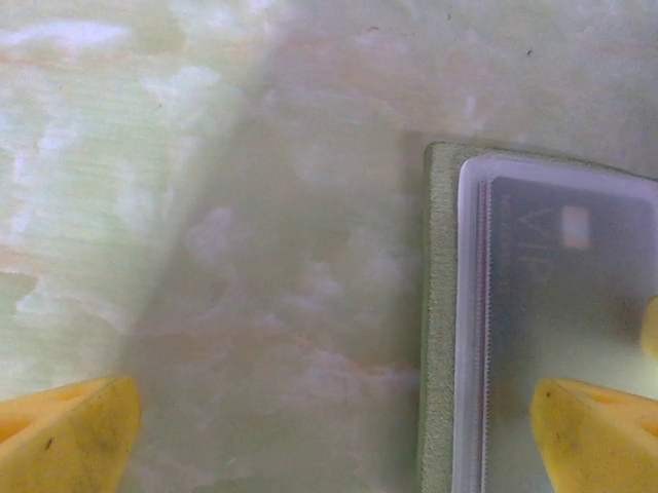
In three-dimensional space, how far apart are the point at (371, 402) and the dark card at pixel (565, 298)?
5.9cm
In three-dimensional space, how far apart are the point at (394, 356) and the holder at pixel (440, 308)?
1.9cm
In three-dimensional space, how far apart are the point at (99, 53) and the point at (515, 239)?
11.8cm
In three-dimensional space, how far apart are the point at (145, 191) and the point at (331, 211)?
4.8cm
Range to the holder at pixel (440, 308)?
10.3cm
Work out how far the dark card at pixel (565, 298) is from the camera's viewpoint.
10.8cm
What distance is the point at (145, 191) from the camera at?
10.2cm
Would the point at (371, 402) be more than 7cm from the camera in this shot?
yes
